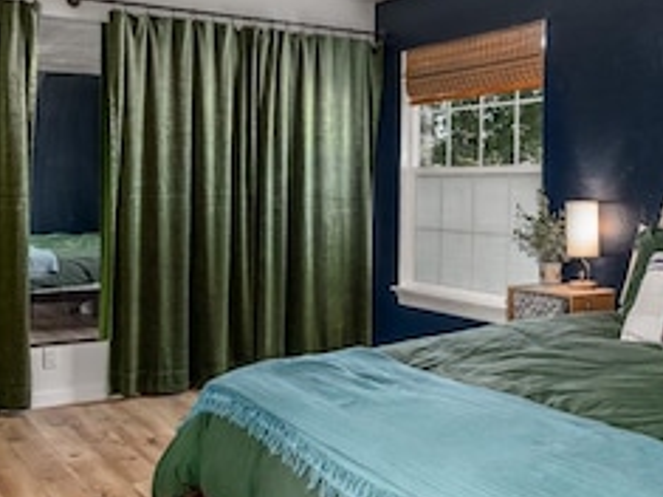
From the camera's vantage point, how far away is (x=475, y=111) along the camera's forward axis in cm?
517

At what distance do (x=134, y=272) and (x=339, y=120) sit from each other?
162 cm

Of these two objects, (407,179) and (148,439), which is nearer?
(148,439)

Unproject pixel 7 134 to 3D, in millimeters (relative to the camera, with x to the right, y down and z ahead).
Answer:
(-1660, -587, 4432)

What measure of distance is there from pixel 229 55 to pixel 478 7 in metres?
1.45

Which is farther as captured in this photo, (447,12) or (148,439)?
(447,12)

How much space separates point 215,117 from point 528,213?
73.2 inches

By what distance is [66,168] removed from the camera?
15.8 ft

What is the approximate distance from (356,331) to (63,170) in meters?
2.07

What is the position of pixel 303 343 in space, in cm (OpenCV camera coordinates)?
(-18, 58, 540)

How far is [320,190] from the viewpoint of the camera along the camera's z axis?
5.40 meters

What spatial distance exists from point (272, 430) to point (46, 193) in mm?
2873

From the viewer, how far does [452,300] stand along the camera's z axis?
5.09 metres

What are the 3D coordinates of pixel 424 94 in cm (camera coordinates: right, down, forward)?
(57, -94, 529)

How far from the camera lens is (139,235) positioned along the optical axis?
484cm

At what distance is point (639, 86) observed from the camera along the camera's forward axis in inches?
158

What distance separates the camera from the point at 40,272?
4.77 metres

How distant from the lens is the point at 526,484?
172 cm

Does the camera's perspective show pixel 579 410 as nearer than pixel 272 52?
Yes

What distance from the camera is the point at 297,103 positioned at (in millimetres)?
5299

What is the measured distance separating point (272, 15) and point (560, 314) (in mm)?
2664

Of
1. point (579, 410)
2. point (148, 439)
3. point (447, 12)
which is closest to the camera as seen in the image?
point (579, 410)

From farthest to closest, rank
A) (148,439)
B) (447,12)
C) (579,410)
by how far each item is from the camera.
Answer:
(447,12) → (148,439) → (579,410)
